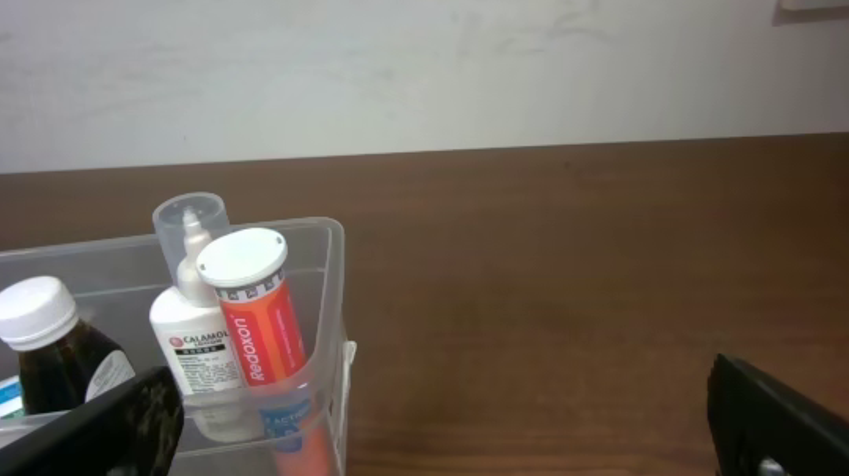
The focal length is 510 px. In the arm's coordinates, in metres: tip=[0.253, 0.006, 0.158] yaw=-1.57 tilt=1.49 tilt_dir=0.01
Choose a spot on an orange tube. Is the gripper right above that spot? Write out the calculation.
Orange tube: at (260, 330)
Spot straight below the gripper: below the image
Error right in the image ≈ -0.070 m
Error up in the image ≈ 0.087 m
Image right, in the arm's axes = (cos(yaw), sin(yaw)) = (cos(-1.57), sin(-1.57)) = (0.001, -1.000)
Image up, in the arm's axes = (-sin(yaw), cos(yaw)) = (1.000, 0.001)
Move = error right × image right + error up × image up = -0.070 × (0.001, -1.000) + 0.087 × (1.000, 0.001) = (0.087, 0.070) m
New position = tip + move = (0.253, 0.006) + (0.087, 0.070) = (0.340, 0.076) m
Length of the move = √(0.087² + 0.070²) = 0.112 m
Lined up (within 0.02 m)? 0.112 ≥ 0.02, so no
